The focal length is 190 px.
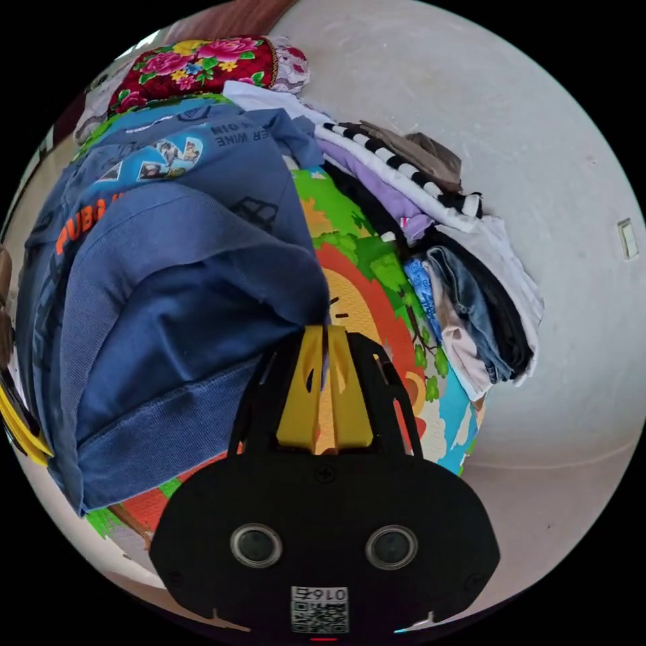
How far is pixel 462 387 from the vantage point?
0.32 meters

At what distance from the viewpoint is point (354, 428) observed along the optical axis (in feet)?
0.21

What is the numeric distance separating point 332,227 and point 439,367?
0.29 meters

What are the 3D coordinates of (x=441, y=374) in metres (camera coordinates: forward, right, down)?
(0.291, 0.203, 0.081)

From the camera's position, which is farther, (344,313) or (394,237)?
(394,237)

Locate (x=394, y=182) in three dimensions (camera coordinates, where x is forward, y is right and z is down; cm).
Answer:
(26.0, 12.0, -25.3)

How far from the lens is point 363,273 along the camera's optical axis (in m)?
0.26

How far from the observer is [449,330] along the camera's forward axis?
10.22 inches

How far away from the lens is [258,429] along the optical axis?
2.38 inches

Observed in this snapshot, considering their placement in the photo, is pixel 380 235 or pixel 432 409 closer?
pixel 432 409

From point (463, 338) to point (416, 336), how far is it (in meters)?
0.08

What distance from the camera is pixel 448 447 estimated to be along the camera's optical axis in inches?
9.71

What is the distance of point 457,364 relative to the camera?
0.945 ft

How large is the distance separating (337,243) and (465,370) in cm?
31.0

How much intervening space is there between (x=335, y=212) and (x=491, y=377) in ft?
1.33

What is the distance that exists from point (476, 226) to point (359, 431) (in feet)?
1.20

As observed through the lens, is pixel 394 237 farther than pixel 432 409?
Yes

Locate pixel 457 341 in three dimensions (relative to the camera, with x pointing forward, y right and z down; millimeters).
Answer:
(261, 213, 21)

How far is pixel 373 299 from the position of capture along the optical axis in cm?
25.6

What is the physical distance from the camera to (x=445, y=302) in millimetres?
269

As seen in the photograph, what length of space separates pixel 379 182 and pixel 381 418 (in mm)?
361
